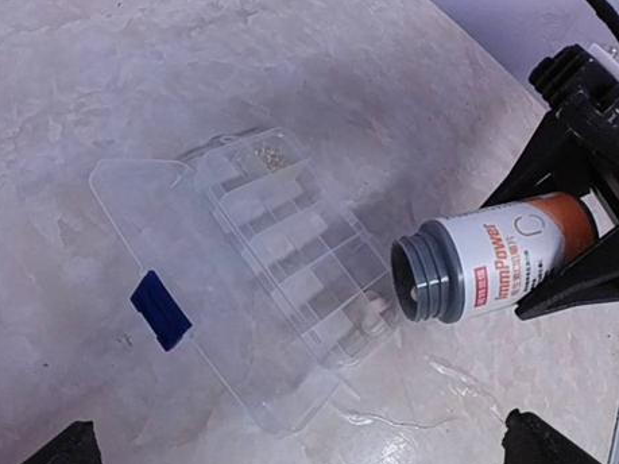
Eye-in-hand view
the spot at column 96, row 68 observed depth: 25.2 centimetres.
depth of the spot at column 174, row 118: 26.0 centimetres.
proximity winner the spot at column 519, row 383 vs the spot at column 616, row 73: The spot at column 616, row 73.
